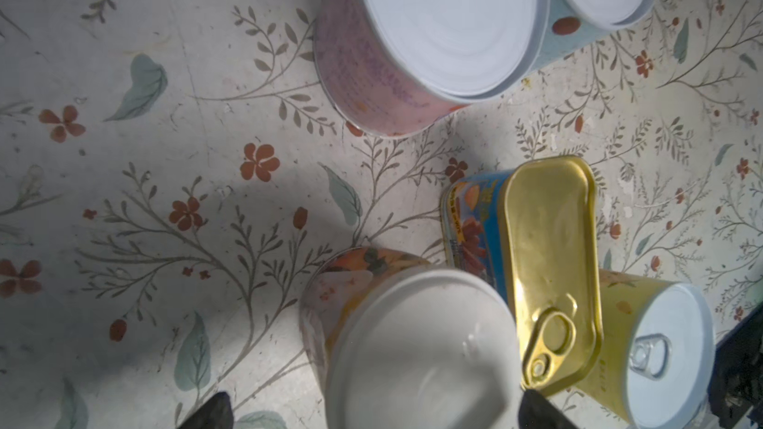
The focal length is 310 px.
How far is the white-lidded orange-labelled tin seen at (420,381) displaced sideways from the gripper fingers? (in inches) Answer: 0.5 to the right
